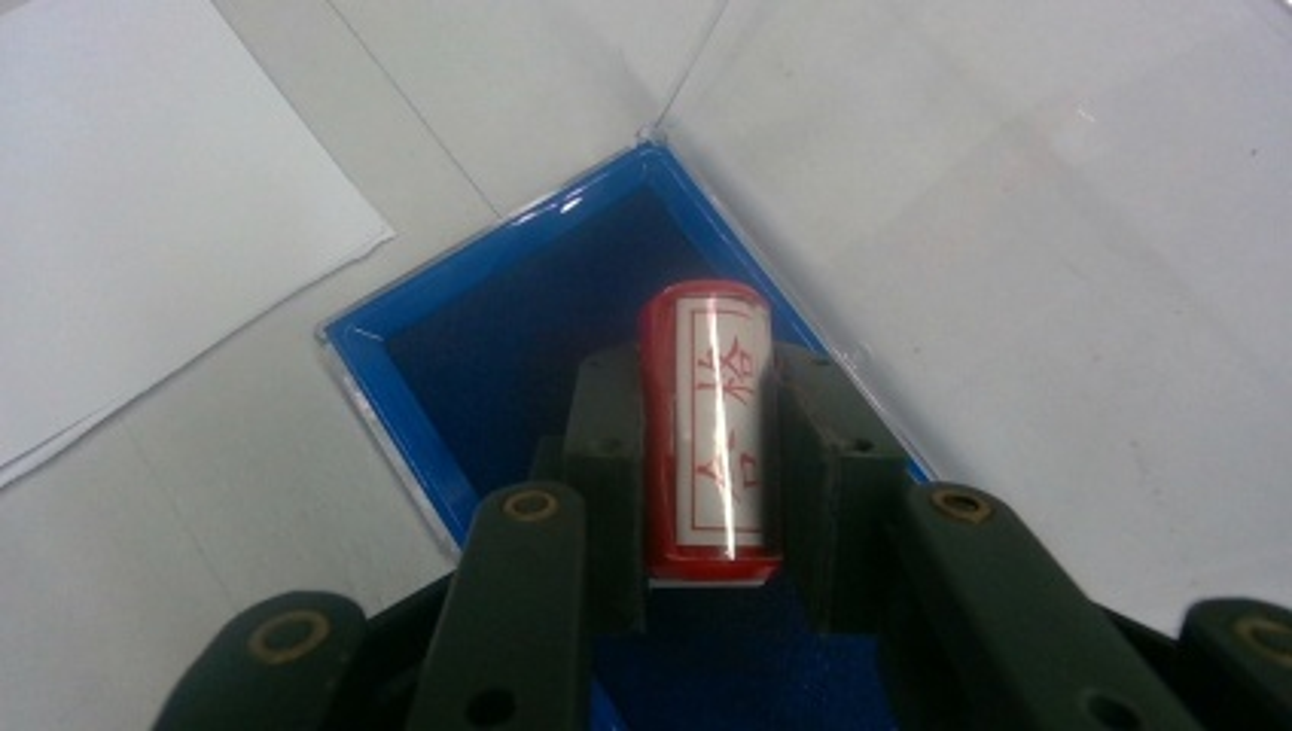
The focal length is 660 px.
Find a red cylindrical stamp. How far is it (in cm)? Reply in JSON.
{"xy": [705, 321], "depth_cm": 9.6}
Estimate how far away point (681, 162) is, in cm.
14.7
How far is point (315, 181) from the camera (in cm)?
15.6
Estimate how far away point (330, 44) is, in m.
0.167
